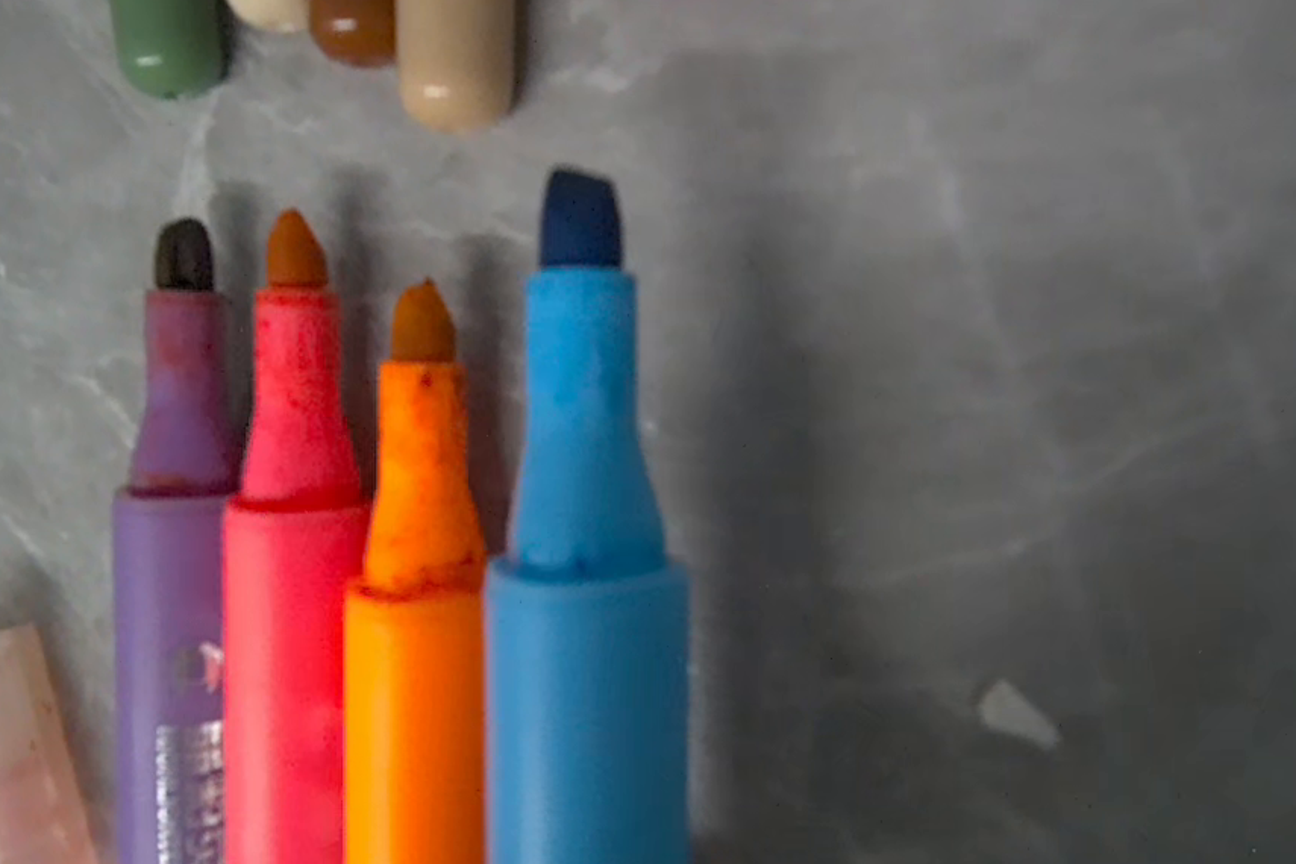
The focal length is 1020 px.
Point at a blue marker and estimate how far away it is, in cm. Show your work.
Pixel: (582, 587)
Opposite edges: (489, 790), (686, 790)
Size in pixels = 686 - 489 = 197 px
Real size ≈ 1.5 cm
Distance from the camera = focal length * real size / size in pixels = 1020 * 1.5 / 197 = 7.8 cm
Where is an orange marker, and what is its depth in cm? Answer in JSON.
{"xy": [411, 605], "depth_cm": 9.1}
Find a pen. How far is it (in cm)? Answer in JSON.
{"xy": [299, 505], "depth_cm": 9.8}
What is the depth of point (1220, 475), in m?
0.073
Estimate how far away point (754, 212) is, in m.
0.086
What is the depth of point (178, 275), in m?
0.104
